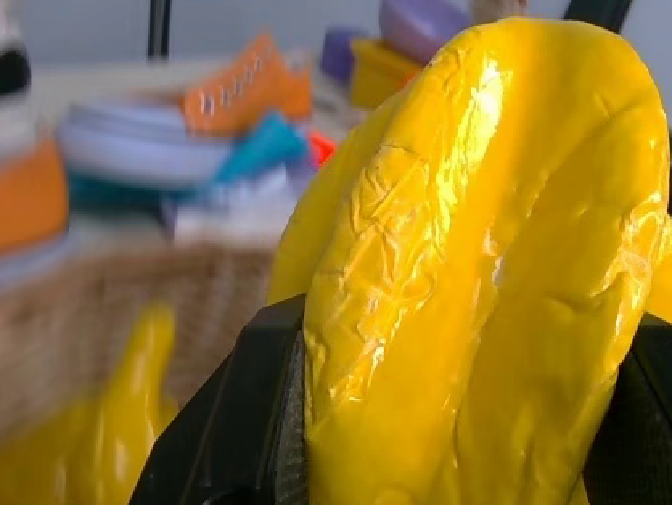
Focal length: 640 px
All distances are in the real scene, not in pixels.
distance from the point at (523,383) to the point at (545,332)?
0.006m.
Which is the far one, the point at (523,383) or the point at (119,446)?
The point at (119,446).
Where along the depth axis is the fruit located at (483,314), counting from the camera?
0.078m.
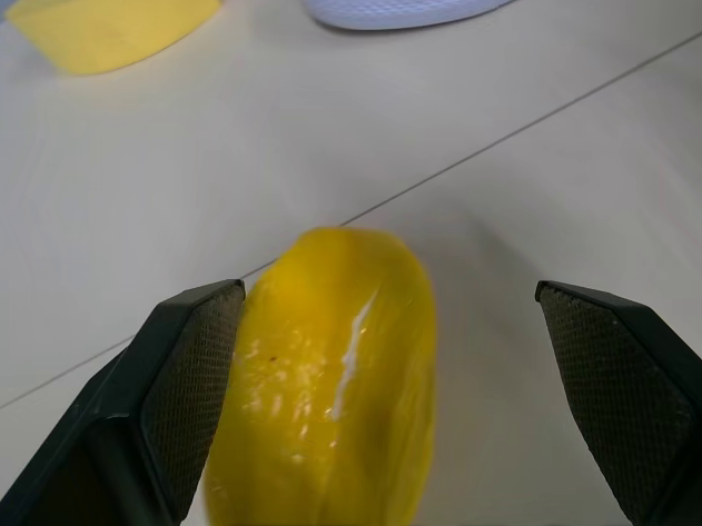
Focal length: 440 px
distance from the fruit located at (330,408) to the point at (194,20)?
0.304m.
Which is the far one, the point at (468,47) or the point at (302,505)?
The point at (468,47).
Where along the depth axis is the fruit located at (330,408), counting from the camera?
0.099m.
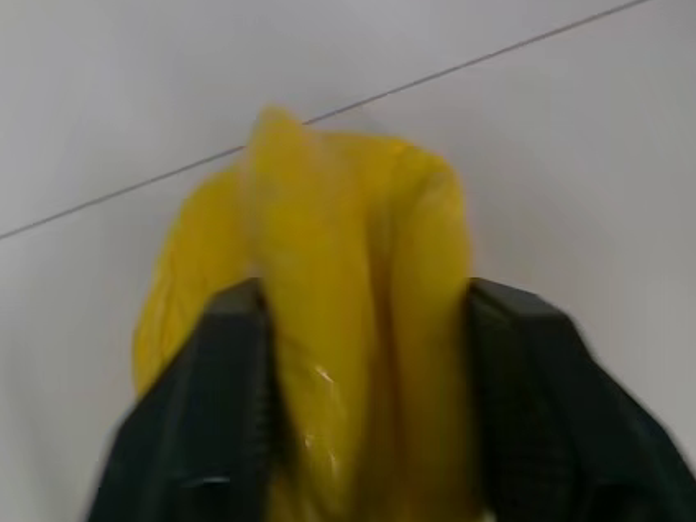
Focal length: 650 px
distance from the point at (424,332) to the point at (27,486)?
0.095m.
Which is the far one, the point at (417,97) or the yellow fruit located at (335,352)?
The point at (417,97).
Where along the depth axis is the point at (2,235), counting from the camera?
0.165m.
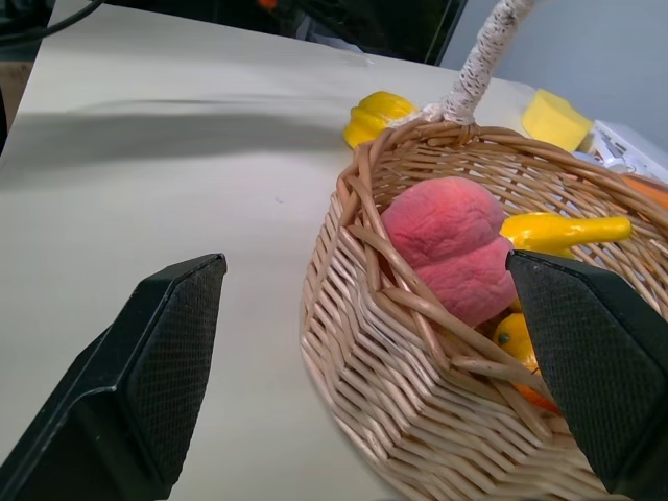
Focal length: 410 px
distance from the peach located at (448,244) to the basket wall located at (377,344)?
0.049m.
Which is the far one, the peach located at (448,244) or the point at (504,401)?
The peach located at (448,244).
Where along the depth axis is the basket wall located at (377,344), counting from the camera?
0.157m.
